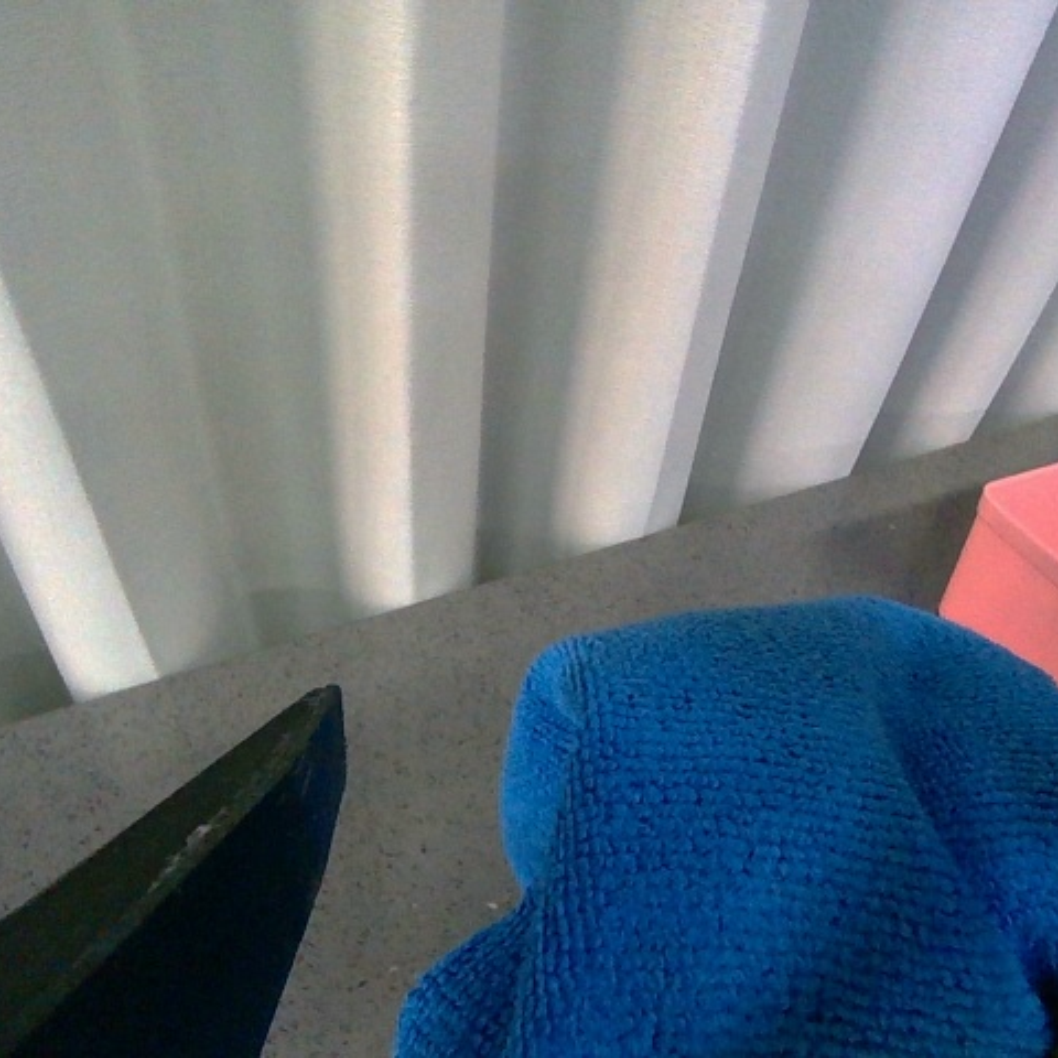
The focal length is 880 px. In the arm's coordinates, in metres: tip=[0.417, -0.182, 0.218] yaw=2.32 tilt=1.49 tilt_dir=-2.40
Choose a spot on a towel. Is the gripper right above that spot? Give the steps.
Towel: pixel (799, 838)
Spot straight below the gripper: (692, 755)
Error right in the picture: about 0.011 m
Error up in the picture: about -0.010 m
Picture right, in the arm's axes = (cos(yaw), sin(yaw)) = (cos(2.32), sin(2.32)) = (-0.681, 0.732)
Picture up, in the arm's axes = (-sin(yaw), cos(yaw)) = (-0.732, -0.681)
Move = error right * picture right + error up * picture up = 0.011 * (-0.681, 0.732) + (-0.010) * (-0.732, -0.681) = (0.000, 0.015) m
Goal = tip + move = (0.417, -0.182) + (0.000, 0.015) = (0.417, -0.167) m
Length of the move = sqrt(0.000^2 + 0.015^2) = 0.015 m
Lined up (within 0.02 m)? 0.015 < 0.02, so yes
